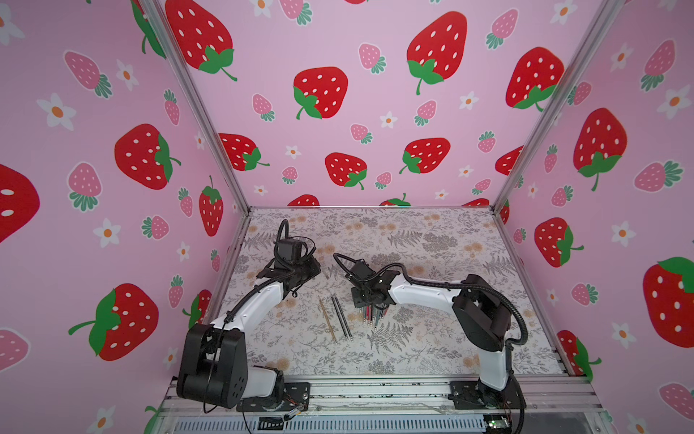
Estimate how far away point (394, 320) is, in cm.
90.3
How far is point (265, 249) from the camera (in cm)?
109.5
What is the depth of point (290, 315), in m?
0.915
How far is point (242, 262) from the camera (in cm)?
105.0
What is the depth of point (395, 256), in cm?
106.8
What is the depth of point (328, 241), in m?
1.121
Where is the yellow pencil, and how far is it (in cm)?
(332, 332), 87.4 cm
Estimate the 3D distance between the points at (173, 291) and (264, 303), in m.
0.436
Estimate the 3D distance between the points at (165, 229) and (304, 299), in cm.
47.8
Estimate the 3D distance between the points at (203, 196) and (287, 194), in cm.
35.3
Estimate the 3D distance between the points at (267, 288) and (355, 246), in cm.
56.3
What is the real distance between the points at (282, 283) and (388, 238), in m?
0.607
